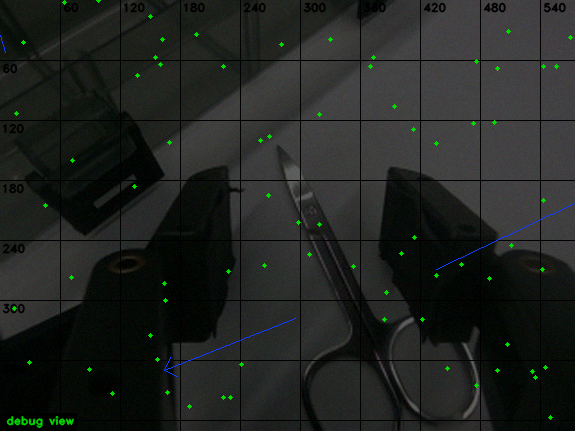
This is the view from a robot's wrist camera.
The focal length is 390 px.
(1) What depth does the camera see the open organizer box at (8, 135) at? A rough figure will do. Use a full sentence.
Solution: In camera coordinates, the open organizer box at (8, 135) has a depth of 77mm.
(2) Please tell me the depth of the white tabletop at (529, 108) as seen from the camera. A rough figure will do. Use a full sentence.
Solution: The camera is separated from the white tabletop at (529, 108) by 131mm.
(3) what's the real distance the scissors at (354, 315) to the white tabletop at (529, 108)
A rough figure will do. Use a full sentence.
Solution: The vector from the scissors at (354, 315) to the white tabletop at (529, 108) has a length of 93mm.
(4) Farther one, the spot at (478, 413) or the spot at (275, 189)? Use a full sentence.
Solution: Ranking the spot at (478, 413) and the spot at (275, 189) by depth, the farther comes out as the spot at (275, 189).
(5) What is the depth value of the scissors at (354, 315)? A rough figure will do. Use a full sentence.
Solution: Relative to the camera, the scissors at (354, 315) sit at a depth of 99mm.
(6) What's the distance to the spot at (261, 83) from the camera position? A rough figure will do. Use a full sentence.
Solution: The spot at (261, 83) has a depth from the camera of 132mm.
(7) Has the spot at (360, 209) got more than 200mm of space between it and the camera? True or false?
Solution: False.
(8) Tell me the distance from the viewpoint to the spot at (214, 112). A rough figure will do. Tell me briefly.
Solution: The depth of the spot at (214, 112) is 126mm.
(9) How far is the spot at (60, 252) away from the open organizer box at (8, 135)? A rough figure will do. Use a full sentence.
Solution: Measured in 3D, the distance from the spot at (60, 252) to the open organizer box at (8, 135) is 39mm.
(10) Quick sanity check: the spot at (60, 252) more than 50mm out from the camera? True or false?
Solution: True.
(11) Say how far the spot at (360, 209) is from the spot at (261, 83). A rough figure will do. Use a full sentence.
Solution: The distance from the spot at (360, 209) to the spot at (261, 83) is 56mm.
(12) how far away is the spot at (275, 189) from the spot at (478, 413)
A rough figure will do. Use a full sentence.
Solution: Going straight from the spot at (478, 413) to the spot at (275, 189) covers 76mm.
